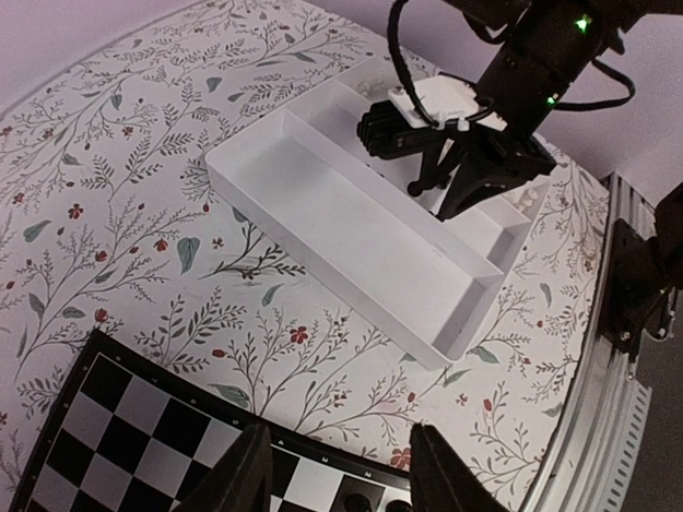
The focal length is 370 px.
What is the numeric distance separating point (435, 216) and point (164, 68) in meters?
0.373

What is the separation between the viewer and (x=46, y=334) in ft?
0.754

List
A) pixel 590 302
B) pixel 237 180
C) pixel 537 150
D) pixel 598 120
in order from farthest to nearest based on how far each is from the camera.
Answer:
pixel 598 120, pixel 590 302, pixel 237 180, pixel 537 150

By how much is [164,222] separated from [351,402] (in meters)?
0.215

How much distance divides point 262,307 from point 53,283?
0.186 m

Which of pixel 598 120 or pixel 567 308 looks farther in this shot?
pixel 598 120

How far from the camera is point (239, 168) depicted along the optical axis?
336 mm

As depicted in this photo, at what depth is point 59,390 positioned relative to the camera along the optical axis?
8.46 inches

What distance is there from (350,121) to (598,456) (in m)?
0.440

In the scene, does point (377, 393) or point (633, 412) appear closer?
point (377, 393)

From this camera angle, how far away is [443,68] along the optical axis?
0.521 metres

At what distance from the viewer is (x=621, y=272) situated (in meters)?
0.367

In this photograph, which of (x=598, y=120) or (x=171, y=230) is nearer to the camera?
(x=171, y=230)

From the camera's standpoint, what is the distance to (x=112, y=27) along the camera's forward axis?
1.343 feet

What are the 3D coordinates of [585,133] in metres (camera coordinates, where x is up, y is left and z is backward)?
(0.189, -0.379, -0.473)

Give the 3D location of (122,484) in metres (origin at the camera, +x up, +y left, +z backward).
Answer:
(-0.151, 0.144, -0.185)

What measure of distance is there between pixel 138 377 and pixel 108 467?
6.9 cm

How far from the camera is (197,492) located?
0.195 feet

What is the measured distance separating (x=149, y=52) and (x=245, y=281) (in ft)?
1.188

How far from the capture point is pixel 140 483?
0.621 feet

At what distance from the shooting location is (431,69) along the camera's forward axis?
49.5 cm

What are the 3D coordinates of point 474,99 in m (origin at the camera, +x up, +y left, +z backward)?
(0.108, -0.093, -0.232)

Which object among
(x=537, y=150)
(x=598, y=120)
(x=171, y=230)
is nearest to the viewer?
(x=537, y=150)
